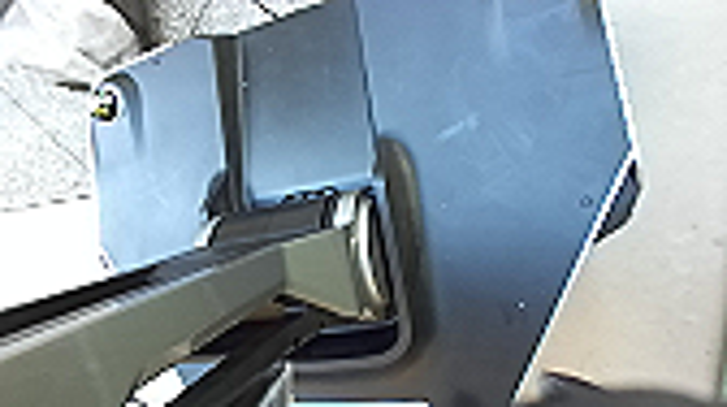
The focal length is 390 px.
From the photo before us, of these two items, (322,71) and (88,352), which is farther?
(322,71)

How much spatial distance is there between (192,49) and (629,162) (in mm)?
535

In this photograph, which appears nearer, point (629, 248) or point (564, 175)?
point (564, 175)

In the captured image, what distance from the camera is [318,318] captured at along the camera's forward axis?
0.292m

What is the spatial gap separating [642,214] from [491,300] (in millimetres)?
387

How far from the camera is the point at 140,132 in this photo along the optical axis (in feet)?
1.797

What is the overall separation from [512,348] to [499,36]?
30.1 centimetres

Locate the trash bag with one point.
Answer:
(80,32)

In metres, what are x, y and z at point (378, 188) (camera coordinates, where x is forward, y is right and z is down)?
(0.385, 0.016, -0.015)

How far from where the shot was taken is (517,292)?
0.363m

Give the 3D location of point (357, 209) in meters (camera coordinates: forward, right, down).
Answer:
(0.349, -0.005, 0.006)

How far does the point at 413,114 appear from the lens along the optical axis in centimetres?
41.2

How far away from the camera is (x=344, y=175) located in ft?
1.528

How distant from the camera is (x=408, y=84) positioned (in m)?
0.417

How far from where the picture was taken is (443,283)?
1.251 ft

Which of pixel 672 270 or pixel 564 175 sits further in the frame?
pixel 672 270

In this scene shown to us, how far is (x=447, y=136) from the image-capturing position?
39.7 centimetres

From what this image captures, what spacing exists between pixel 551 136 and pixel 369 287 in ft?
0.722
